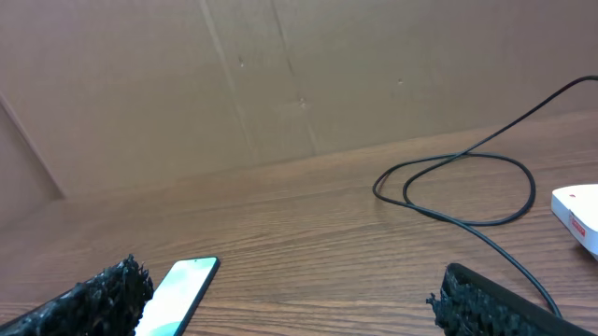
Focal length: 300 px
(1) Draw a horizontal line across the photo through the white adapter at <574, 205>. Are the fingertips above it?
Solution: no
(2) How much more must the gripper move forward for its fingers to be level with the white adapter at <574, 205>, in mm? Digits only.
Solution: 170
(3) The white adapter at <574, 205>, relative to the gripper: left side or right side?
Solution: right
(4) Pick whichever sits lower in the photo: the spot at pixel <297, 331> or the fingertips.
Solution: the spot at pixel <297, 331>
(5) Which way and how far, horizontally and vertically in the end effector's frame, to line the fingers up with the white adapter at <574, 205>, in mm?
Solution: 258 right and 78 down
